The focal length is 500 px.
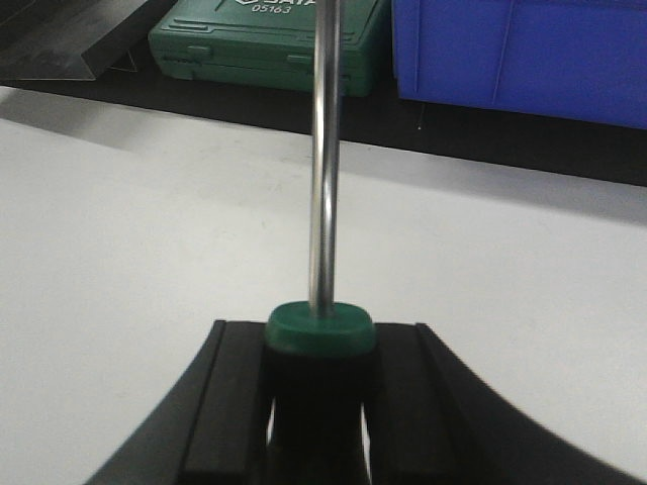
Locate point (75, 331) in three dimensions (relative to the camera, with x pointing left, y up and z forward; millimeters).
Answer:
(269, -117, 550)

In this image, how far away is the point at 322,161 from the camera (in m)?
0.109

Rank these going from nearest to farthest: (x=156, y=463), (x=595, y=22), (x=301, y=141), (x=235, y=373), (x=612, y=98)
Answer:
1. (x=156, y=463)
2. (x=235, y=373)
3. (x=595, y=22)
4. (x=612, y=98)
5. (x=301, y=141)

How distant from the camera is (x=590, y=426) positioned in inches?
17.13

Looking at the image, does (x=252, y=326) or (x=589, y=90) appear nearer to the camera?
(x=252, y=326)

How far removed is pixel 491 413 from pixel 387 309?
0.460 metres

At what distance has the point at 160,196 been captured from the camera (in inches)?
26.69

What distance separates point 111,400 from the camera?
1.617ft

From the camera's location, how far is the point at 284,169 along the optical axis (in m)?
0.688

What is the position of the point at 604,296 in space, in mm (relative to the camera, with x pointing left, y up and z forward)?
(-284, -73, 514)

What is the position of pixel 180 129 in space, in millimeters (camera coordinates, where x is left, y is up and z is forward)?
(218, 145, 769)

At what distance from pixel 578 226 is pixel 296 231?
32.4 centimetres

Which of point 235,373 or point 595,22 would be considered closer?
point 235,373

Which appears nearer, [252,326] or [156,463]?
[156,463]

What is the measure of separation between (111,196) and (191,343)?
27.3 centimetres

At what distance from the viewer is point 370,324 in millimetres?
109

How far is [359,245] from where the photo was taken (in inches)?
23.19

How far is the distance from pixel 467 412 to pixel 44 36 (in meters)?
1.007

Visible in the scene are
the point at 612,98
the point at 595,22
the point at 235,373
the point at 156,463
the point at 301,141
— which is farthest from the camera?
the point at 301,141

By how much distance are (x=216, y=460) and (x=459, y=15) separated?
59.9 centimetres

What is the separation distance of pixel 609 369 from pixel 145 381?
1.449ft

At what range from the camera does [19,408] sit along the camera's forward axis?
1.627ft

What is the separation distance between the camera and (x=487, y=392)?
0.274 ft
